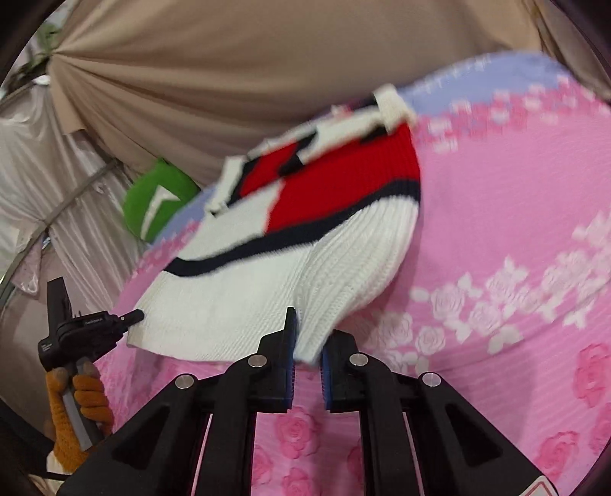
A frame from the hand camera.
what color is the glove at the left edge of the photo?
the glove is orange.
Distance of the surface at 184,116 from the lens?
0.531 m
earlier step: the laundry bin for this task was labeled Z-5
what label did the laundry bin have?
Z-5
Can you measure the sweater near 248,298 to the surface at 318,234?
0.090 m
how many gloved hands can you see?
just one
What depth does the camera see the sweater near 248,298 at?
0.218 m
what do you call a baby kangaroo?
a joey
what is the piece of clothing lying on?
a pink floral sheet
